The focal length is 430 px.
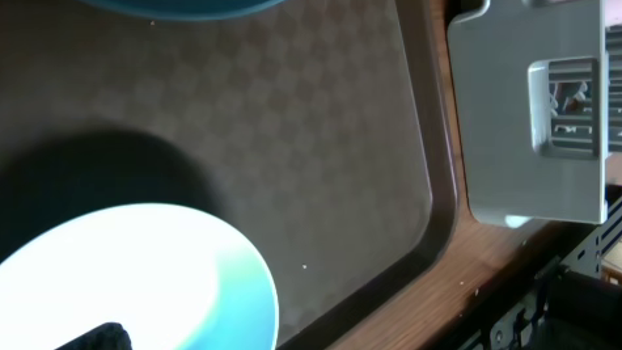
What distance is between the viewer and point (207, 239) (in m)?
0.194

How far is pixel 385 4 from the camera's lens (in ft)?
0.873

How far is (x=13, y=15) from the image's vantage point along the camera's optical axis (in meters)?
0.167

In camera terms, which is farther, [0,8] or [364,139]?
[364,139]

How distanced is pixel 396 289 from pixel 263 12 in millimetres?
196

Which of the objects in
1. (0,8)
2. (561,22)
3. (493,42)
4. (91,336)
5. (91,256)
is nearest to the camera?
(91,336)

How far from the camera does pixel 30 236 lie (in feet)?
0.585

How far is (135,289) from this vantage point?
0.665 ft

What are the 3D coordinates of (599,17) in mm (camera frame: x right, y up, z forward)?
(157, 86, 227)

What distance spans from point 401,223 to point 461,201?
0.071 meters

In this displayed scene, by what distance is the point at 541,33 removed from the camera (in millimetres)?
254

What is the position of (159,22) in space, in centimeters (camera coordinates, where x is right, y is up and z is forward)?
(-6.8, 6.8, 19.6)

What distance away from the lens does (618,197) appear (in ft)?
1.568

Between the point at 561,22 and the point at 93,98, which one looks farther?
the point at 561,22

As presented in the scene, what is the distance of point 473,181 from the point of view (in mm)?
334

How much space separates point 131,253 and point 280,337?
10.6 cm

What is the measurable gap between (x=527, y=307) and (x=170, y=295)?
1.041ft

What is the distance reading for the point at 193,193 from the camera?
21.4 centimetres

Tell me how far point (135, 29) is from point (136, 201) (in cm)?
7.6

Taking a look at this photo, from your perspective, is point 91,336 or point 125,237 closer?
point 91,336

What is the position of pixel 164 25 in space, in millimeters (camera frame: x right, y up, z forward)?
(-66, 67, 197)

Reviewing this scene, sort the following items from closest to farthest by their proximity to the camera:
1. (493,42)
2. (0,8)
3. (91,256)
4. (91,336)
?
(91,336) < (0,8) < (91,256) < (493,42)

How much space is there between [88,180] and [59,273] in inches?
1.63
